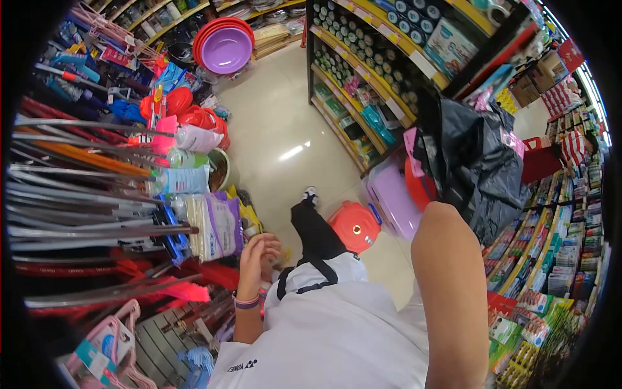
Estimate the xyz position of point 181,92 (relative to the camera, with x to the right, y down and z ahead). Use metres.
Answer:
(-0.924, -0.736, 1.038)

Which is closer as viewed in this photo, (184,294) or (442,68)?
(442,68)

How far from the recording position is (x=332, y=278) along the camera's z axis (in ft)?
1.63

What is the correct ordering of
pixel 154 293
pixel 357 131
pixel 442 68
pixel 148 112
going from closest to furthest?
pixel 442 68
pixel 154 293
pixel 148 112
pixel 357 131

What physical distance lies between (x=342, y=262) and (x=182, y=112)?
135.9cm

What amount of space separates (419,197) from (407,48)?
575 mm

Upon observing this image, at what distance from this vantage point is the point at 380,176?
998 millimetres

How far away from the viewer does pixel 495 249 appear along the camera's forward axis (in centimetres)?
128.9

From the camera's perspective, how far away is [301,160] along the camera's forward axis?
5.361ft

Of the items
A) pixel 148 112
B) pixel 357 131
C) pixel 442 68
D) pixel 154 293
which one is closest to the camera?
pixel 442 68

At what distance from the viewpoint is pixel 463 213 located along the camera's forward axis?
0.45 m

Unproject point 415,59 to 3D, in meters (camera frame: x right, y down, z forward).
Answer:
(0.308, -0.408, 0.425)

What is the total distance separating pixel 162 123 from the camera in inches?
33.05

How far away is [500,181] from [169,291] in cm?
126.4

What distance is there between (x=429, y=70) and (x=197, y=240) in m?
1.11

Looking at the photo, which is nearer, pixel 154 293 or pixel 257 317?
pixel 257 317

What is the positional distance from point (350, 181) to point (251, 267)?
1346mm

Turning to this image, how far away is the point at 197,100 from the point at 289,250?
1.55m

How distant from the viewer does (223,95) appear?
5.793 ft

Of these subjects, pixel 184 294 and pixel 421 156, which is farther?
pixel 184 294

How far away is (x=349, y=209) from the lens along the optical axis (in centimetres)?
115.6

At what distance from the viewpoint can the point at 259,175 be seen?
1.56m

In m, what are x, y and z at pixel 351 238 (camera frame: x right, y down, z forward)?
(0.241, 0.251, 1.172)
